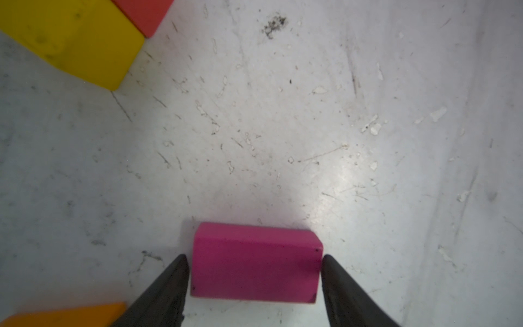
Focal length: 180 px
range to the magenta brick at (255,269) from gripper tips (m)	0.009
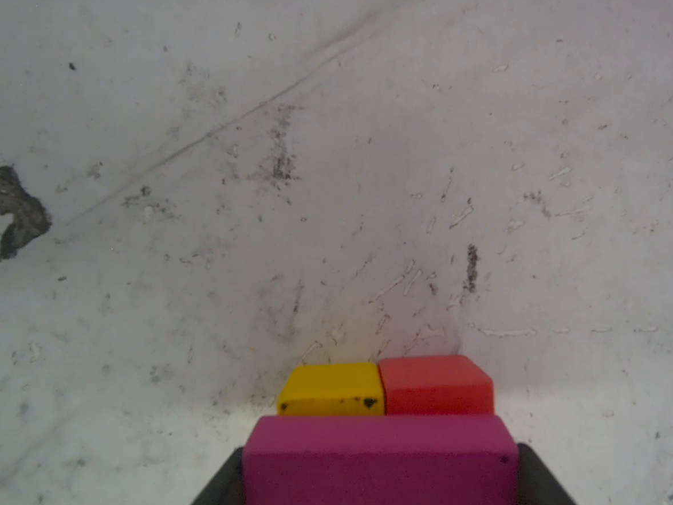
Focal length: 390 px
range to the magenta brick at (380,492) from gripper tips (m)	0.010
